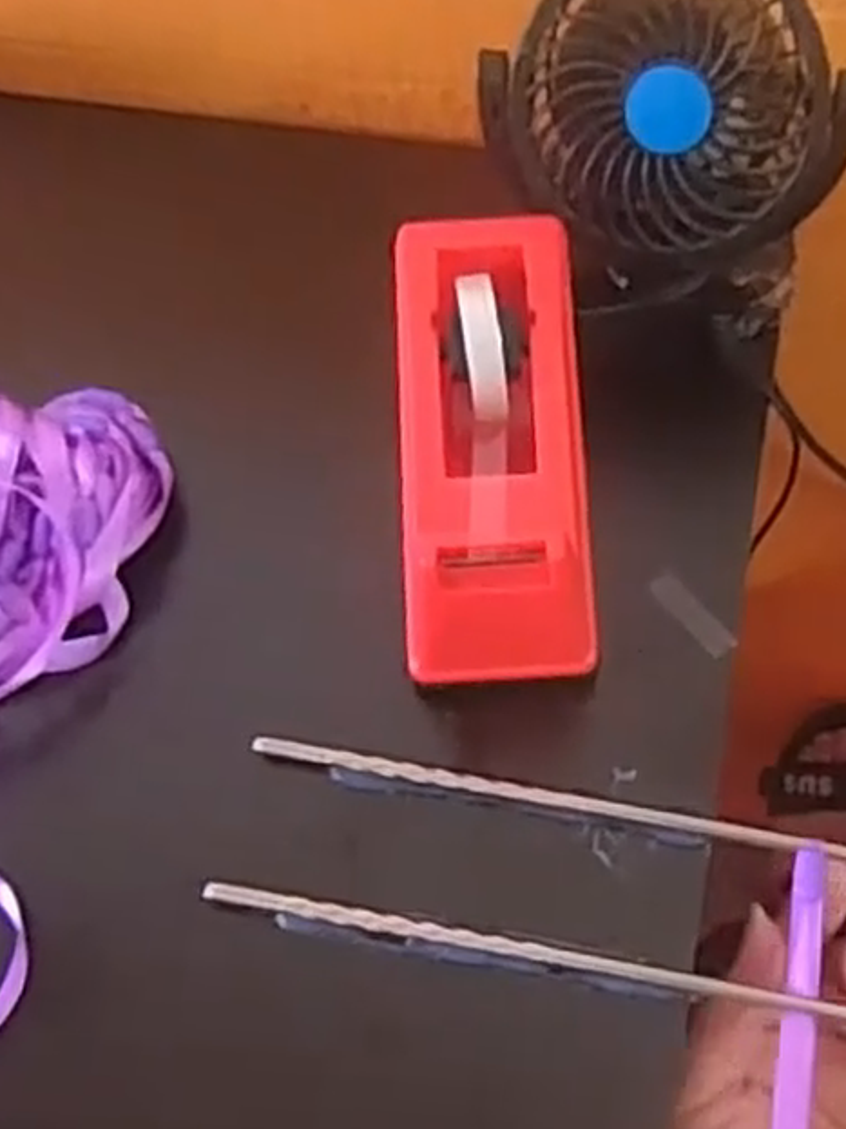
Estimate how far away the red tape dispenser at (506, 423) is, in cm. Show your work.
Opposite edges: (486, 219), (503, 685)
Real span ≈ 15.4 cm
Span in pixels = sqrt((503 - 486)^2 + (685 - 219)^2) = 466 px
Focal length ≈ 1310 px
Distance = focal length * real span / span in pixels = 1310 * 15.4 / 466 = 43.3 cm
